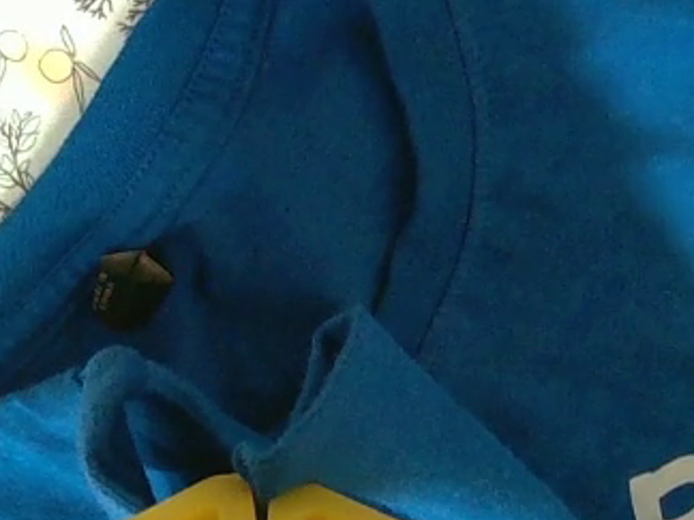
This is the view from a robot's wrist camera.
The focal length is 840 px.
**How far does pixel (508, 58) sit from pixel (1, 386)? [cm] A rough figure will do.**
13 cm.

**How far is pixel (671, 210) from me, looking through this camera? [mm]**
204 mm.

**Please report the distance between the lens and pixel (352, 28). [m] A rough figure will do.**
0.17 m.

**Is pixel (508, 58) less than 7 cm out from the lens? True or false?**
False.

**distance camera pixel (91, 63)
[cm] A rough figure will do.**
16 cm.

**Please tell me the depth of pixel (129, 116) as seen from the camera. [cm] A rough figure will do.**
16 cm.

